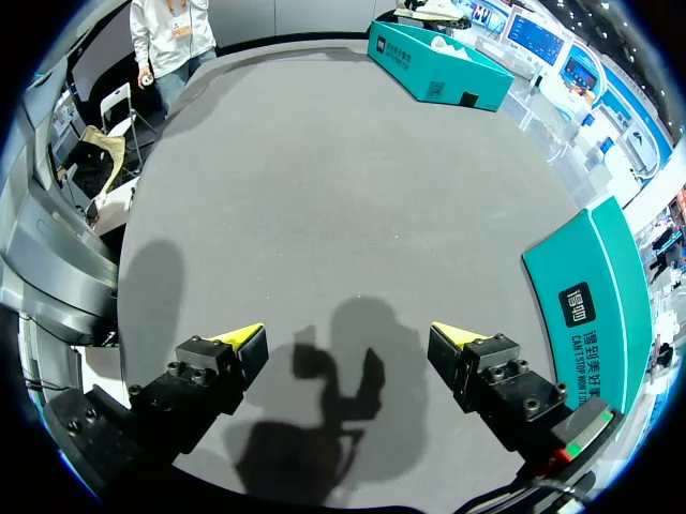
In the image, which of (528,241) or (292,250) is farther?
(528,241)

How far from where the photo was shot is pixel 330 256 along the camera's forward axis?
258mm

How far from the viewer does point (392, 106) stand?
40.7 centimetres

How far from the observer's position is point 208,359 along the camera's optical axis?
0.060 m

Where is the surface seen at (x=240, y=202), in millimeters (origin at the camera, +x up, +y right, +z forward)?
(61, -142, 281)

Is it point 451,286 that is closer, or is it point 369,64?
point 451,286

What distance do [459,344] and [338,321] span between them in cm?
16.4

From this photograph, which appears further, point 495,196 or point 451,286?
point 495,196

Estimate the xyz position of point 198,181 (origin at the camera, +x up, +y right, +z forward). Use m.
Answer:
(0.104, -0.231, 0.294)

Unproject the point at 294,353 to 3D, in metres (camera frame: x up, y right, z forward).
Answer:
(-0.109, -0.052, 0.211)

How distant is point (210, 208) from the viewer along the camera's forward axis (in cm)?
27.5

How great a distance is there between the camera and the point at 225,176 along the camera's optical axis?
300 mm

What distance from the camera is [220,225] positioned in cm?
26.5

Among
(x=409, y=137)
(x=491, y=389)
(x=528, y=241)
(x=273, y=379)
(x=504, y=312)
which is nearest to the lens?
(x=491, y=389)

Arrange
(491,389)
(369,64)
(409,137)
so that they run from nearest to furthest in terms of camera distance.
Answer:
(491,389), (409,137), (369,64)

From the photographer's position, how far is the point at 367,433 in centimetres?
17.7

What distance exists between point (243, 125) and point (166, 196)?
0.631ft

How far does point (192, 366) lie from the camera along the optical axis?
60 millimetres

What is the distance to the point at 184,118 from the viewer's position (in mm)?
374

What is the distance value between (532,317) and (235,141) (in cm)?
55.6

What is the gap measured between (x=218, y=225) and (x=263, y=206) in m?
0.067

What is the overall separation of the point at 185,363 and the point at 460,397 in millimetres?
106

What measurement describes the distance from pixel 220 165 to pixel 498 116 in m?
0.721
